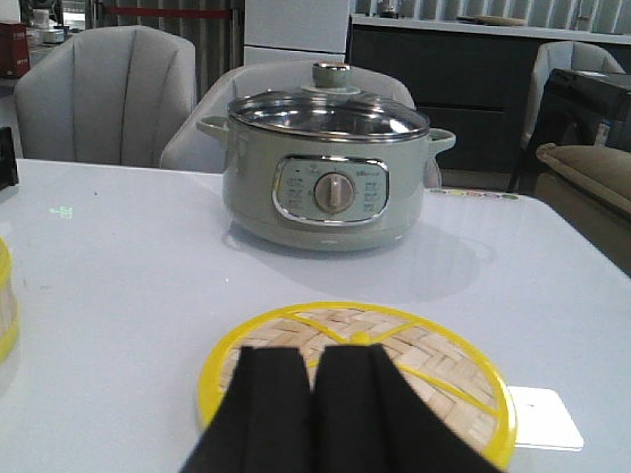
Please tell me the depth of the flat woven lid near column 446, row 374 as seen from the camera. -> 15.3 inches
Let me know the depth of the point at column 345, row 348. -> 4.7 inches
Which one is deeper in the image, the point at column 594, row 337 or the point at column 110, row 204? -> The point at column 110, row 204
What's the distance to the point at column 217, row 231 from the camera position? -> 26.3 inches
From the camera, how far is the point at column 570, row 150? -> 63.1 inches
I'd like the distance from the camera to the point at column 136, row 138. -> 59.5 inches
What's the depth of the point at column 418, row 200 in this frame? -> 25.3 inches
